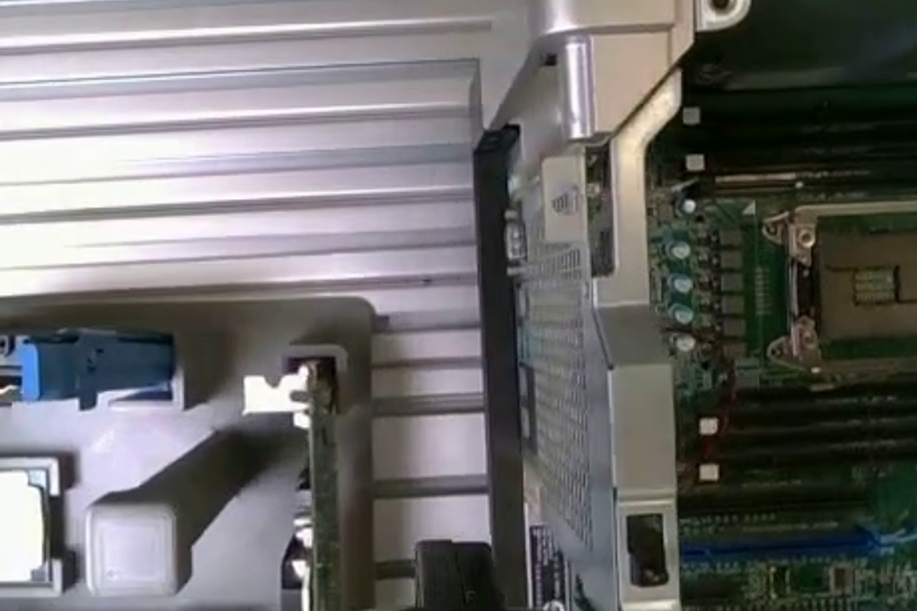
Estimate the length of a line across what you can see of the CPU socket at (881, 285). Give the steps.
Real size ≈ 7.3 cm
Endpoints: (877, 201), (885, 361)
Apparent size = √((885 - 877)² + (361 - 201)²) = 160 px
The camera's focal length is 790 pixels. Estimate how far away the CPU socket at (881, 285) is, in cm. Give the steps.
Distance = focal length × real size / apparent size = 790 × 7.3 / 160 = 36.0 cm
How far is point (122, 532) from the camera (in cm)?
23.2
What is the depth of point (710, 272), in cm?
35.8
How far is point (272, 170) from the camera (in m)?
0.376
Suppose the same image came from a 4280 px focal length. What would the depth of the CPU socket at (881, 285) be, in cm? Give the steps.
Distance = focal length × real size / apparent size = 4280 × 7.3 / 160 = 195.3 cm
